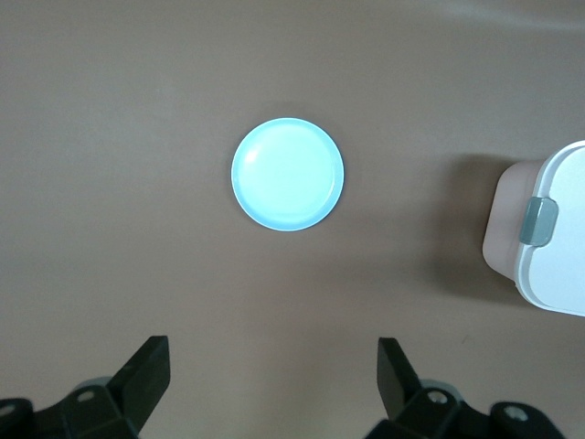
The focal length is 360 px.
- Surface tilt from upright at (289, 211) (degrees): 88°
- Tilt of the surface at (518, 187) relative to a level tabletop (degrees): 79°
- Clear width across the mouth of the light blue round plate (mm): 172 mm
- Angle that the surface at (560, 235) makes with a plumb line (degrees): 89°
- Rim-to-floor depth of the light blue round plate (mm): 11 mm
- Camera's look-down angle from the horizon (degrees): 82°
